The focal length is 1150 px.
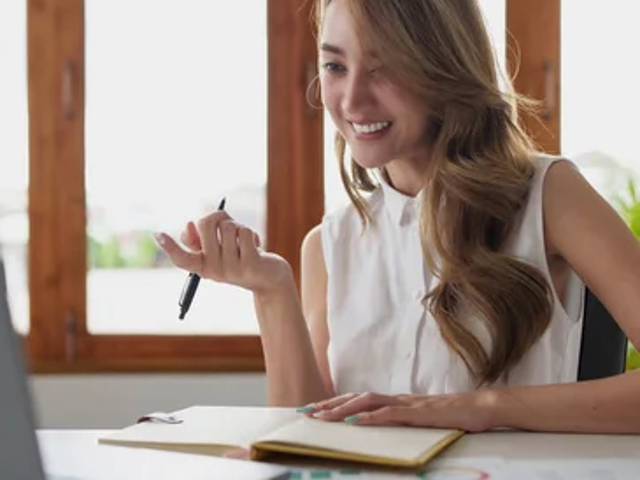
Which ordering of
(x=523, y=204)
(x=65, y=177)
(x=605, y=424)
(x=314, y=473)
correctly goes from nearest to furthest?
(x=314, y=473), (x=605, y=424), (x=523, y=204), (x=65, y=177)

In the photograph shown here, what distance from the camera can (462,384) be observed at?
170 cm

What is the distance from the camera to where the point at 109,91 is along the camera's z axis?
395 cm

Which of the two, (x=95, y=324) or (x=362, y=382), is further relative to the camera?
(x=95, y=324)

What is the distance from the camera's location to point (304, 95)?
154 inches

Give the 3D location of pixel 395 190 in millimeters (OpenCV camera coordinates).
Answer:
(123, -81, 1866)

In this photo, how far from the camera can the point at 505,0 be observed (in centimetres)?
394

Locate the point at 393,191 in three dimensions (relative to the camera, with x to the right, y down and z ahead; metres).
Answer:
(0.12, -0.08, 1.86)

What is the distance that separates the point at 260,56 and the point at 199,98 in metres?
0.26

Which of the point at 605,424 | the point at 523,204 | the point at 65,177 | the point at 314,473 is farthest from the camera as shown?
the point at 65,177

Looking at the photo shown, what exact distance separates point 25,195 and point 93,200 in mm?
234

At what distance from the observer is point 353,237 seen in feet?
6.30

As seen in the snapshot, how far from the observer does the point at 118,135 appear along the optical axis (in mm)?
3958

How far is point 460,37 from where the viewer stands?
5.61ft

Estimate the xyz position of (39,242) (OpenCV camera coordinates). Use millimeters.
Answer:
(-961, 9, 3926)

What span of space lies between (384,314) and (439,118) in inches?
12.6

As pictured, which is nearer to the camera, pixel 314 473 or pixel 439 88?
pixel 314 473

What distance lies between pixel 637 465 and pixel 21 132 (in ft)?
10.6

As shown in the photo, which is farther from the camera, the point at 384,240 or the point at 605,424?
the point at 384,240

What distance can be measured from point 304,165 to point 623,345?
2.35 metres

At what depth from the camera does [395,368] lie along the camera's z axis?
1.78m

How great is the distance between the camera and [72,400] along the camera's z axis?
12.8ft

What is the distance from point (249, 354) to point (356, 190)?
2.10 m
